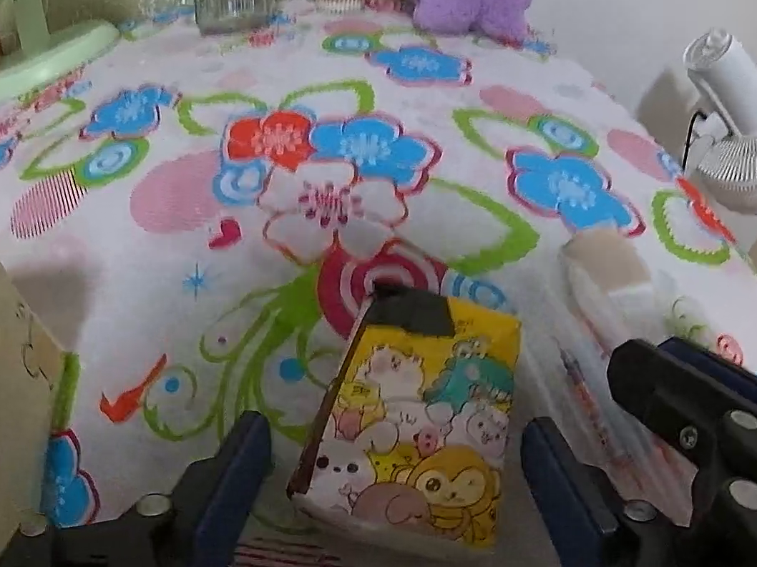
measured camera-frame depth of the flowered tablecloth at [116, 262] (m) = 0.161
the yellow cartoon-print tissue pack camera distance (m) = 0.107
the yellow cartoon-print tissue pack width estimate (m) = 0.049
